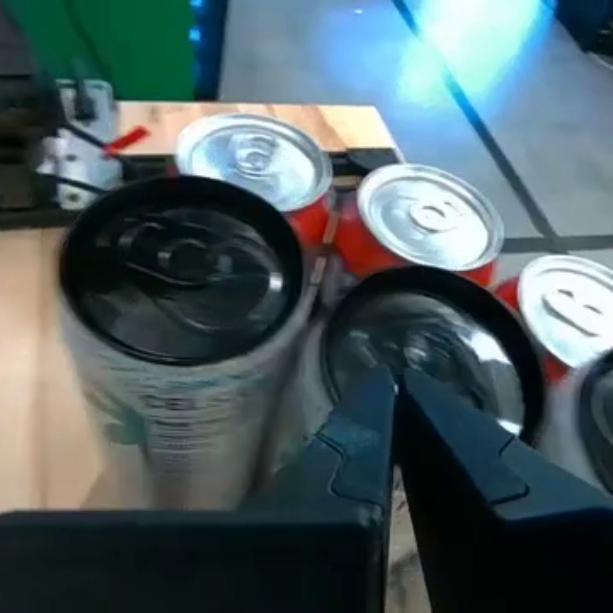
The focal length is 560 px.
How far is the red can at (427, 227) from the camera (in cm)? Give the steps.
True size: about 6.4 cm
Edge pixels: (335, 236), (501, 220)
Size in the image = sqrt((501 - 335)^2 + (236 - 220)^2) = 167 px
Depth = focal length * true size / size in the image = 560 * 6.4 / 167 = 21.5 cm
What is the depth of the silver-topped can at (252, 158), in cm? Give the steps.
True size: about 5.9 cm
Edge pixels: (192, 123), (330, 205)
Size in the image = sqrt((330 - 192)^2 + (205 - 123)^2) = 161 px
Depth = focal length * true size / size in the image = 560 * 5.9 / 161 = 20.5 cm
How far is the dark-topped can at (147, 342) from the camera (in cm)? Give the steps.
True size: about 4.6 cm
Edge pixels: (67, 342), (292, 342)
Size in the image = 292 - 67 = 225 px
Depth = focal length * true size / size in the image = 560 * 4.6 / 225 = 11.4 cm
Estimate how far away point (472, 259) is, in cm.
20.0
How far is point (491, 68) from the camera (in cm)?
265.7
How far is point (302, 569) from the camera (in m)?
0.03
